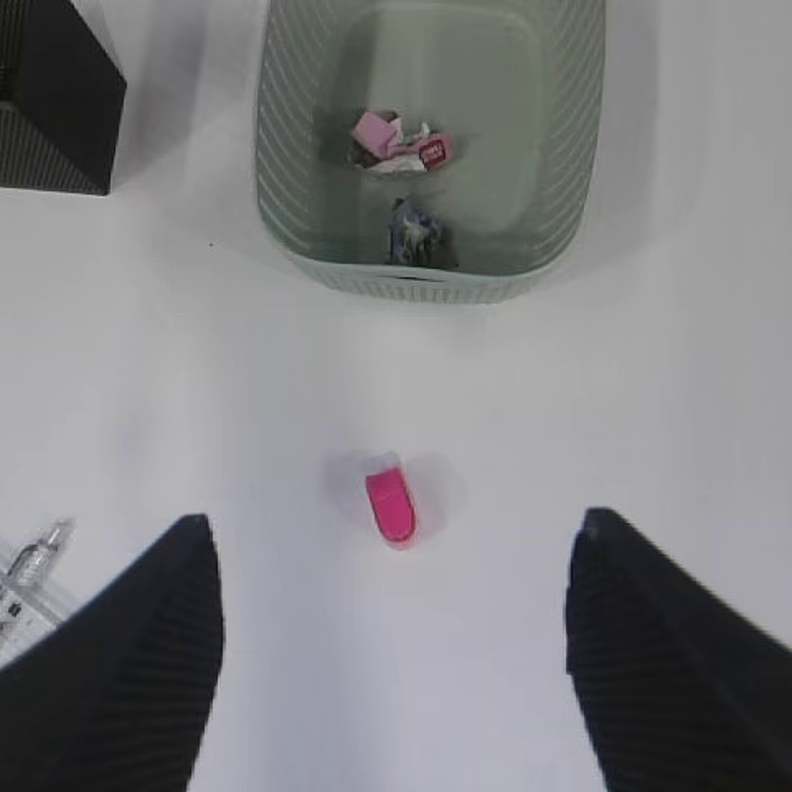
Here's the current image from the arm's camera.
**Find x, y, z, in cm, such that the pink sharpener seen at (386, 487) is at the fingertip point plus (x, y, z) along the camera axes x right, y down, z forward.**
[-0.3, 3.5, 27.4]

